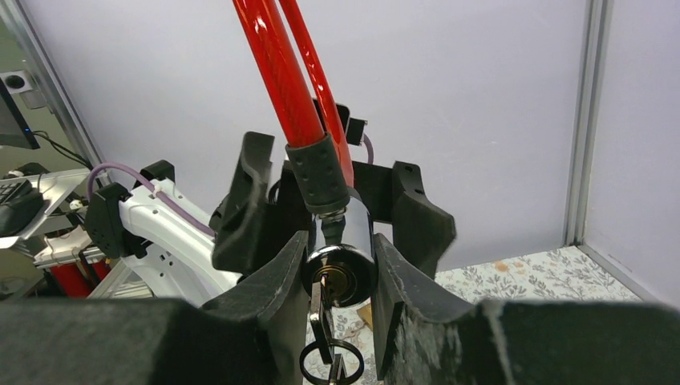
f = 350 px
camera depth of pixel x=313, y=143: 10.8 cm.
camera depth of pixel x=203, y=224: 38.4 cm.
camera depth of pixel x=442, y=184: 78.2 cm.
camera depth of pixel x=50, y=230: 73.3 cm.
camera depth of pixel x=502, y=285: 73.8 cm.
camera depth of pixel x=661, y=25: 54.2 cm.
